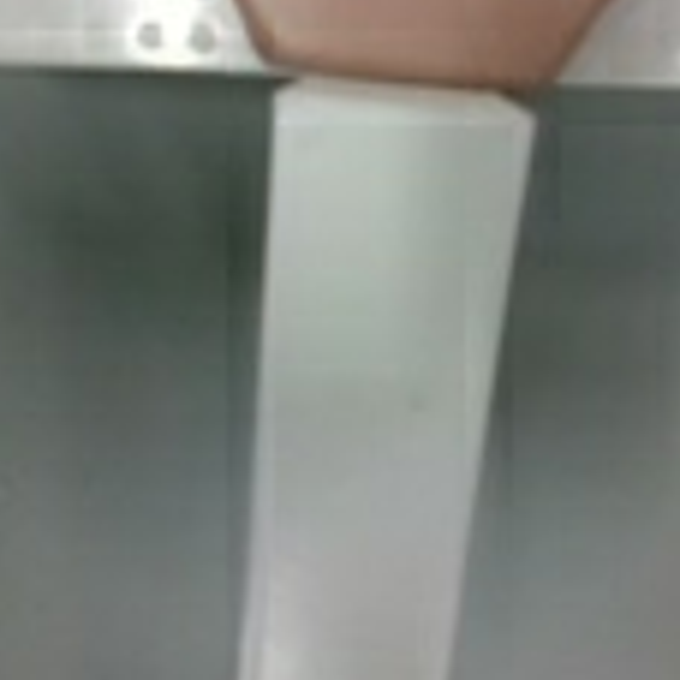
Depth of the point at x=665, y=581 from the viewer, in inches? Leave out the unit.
6.3
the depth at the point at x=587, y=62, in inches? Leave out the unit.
4.1
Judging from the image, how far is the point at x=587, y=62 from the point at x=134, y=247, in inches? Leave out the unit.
3.1
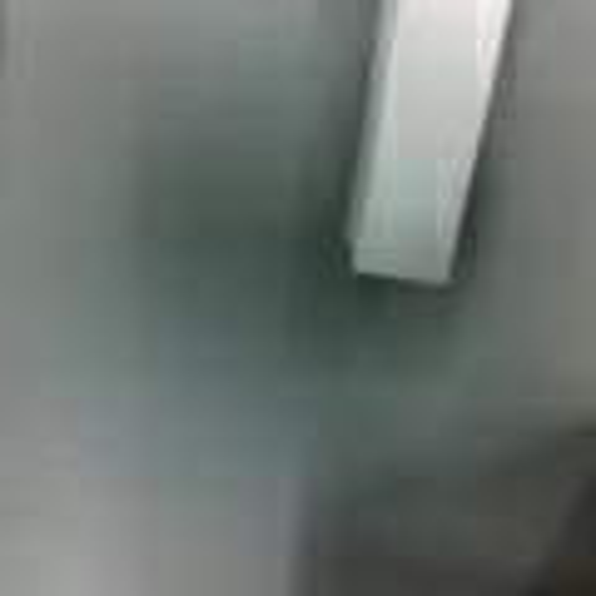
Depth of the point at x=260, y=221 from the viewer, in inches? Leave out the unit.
7.5
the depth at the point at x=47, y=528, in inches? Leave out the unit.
8.7
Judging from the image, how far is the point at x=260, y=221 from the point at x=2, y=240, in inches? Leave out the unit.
2.6
